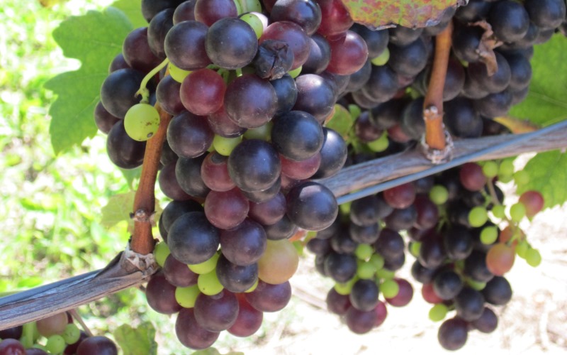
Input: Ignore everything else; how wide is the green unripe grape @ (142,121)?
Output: 1.3 centimetres
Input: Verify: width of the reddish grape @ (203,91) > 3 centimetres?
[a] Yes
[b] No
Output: [b]
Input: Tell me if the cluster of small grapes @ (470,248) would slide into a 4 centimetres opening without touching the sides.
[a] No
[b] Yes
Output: [a]
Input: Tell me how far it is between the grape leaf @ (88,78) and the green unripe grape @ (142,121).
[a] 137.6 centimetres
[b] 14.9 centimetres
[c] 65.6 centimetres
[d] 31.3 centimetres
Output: [b]
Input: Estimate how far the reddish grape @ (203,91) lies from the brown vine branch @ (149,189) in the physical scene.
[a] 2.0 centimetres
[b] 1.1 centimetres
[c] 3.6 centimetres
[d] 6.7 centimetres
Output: [d]
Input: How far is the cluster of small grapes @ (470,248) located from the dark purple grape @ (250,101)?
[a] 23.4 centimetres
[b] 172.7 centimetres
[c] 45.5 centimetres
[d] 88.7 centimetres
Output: [a]
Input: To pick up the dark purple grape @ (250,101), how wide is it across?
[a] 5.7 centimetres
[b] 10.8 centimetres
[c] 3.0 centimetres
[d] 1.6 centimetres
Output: [d]
